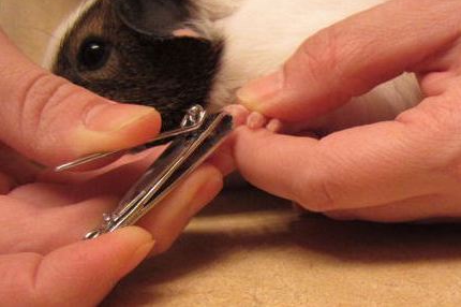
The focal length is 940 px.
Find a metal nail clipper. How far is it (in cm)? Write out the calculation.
Location: (164, 167)
Endpoints: (85, 236), (226, 114)
Span in pixels = √((226 - 85)² + (236 - 114)²) = 186 px
True span ≈ 5.7 cm
Distance = focal length × true span / span in pixels = 940 × 5.7 / 186 = 28.8 cm
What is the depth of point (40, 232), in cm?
28.1
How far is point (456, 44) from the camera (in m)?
0.292
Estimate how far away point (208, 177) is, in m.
0.297
